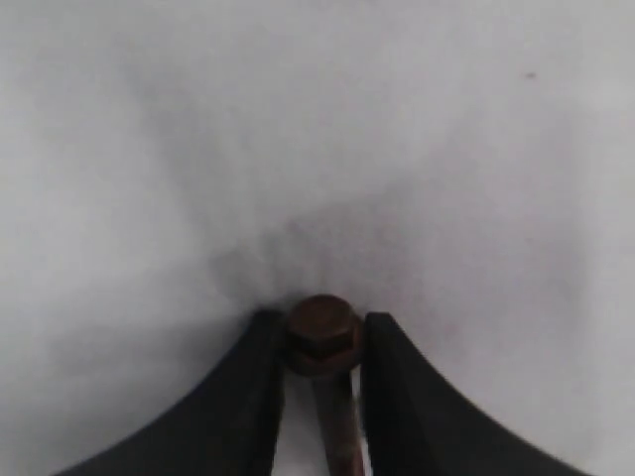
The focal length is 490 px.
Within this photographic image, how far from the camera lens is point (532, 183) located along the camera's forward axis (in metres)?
0.120

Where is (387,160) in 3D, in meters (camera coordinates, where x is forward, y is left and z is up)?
(0.109, -0.015, 0.013)

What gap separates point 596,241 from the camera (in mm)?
133

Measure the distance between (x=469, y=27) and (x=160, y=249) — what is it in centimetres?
8.0

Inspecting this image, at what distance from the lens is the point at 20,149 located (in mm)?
92

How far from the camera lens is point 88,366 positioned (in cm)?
11.4

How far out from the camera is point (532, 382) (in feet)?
0.492

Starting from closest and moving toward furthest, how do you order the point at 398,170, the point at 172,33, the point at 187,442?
the point at 187,442 → the point at 172,33 → the point at 398,170

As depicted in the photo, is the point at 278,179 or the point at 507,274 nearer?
the point at 278,179

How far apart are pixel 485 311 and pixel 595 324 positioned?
3.8 centimetres

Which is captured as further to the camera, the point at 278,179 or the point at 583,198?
the point at 583,198

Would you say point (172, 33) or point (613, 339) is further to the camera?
point (613, 339)

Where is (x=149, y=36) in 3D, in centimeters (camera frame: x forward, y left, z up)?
(8.9, 3.0, 3.2)

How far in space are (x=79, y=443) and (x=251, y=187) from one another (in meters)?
0.078

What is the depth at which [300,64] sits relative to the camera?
0.316 feet

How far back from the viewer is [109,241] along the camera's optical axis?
103mm

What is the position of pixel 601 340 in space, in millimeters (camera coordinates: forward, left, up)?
(149, -85, -37)

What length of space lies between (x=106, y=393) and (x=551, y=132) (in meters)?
0.122

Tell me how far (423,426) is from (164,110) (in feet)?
0.235

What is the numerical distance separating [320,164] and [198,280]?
1.50 inches

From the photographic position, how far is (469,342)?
0.452 feet

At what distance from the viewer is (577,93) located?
0.369ft

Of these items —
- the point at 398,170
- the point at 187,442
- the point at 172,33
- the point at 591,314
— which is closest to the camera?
the point at 187,442
